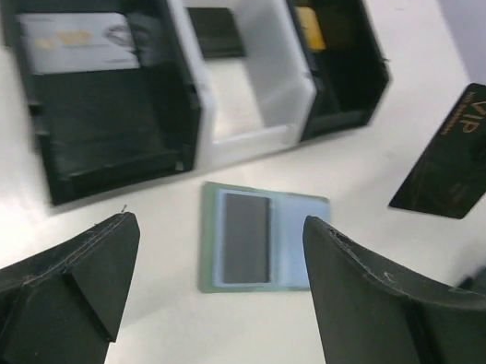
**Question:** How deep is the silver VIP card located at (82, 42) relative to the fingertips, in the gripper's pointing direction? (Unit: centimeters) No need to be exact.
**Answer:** 21 centimeters

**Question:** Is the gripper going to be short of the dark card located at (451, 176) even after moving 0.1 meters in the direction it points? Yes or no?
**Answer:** No

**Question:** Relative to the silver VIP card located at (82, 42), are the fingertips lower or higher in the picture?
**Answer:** Lower

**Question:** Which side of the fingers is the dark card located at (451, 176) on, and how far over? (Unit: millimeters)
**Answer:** 135 millimeters to the right

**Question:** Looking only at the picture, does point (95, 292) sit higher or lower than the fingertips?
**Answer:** Lower

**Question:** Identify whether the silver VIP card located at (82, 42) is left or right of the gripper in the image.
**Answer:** Left

